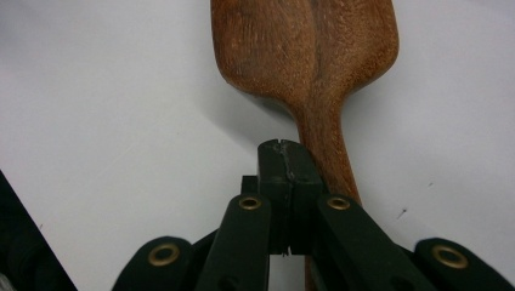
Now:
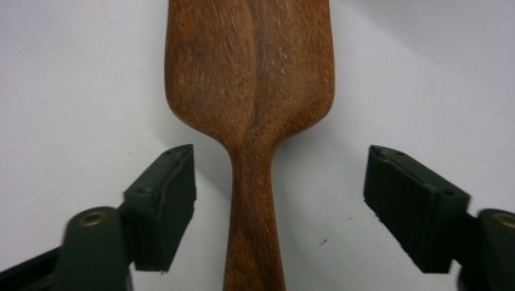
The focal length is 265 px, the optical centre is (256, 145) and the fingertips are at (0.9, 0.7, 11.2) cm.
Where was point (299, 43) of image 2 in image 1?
out of view
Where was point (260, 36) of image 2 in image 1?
out of view
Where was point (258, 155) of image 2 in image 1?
[328, 109]
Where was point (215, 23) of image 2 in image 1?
out of view
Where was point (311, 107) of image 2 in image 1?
[378, 54]
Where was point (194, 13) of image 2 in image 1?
out of view
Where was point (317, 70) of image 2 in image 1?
[378, 16]
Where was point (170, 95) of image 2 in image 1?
[223, 61]
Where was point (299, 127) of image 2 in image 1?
[367, 77]
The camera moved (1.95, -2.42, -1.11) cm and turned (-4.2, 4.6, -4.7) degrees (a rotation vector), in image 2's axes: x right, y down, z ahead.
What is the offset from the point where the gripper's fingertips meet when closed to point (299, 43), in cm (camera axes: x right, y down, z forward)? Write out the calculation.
In image 1: out of view, so can't triangulate
Depth ≈ 12.0 cm
Right of the camera = (x - centre x) · depth / focal length = (299 - 256) · 12.0 / 265 = 1.9 cm
Down from the camera = (y - centre y) · depth / focal length = (43 - 145) · 12.0 / 265 = -4.6 cm
From the fingertips = (right, down, depth) - fingertips = (1.9, -4.6, 12.0) - (0.9, 0.7, 11.2) = (1.0, -5.3, 0.8) cm
Between the fingers? no
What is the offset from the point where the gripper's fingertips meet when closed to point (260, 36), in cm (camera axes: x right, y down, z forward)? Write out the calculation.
In image 1: out of view, so can't triangulate
Depth ≈ 11.9 cm
Right of the camera = (x - centre x) · depth / focal length = (260 - 256) · 11.9 / 265 = 0.2 cm
Down from the camera = (y - centre y) · depth / focal length = (36 - 145) · 11.9 / 265 = -4.9 cm
From the fingertips = (right, down, depth) - fingertips = (0.2, -4.9, 11.9) - (0.9, 0.7, 11.2) = (-0.7, -5.6, 0.7) cm
Between the fingers? no
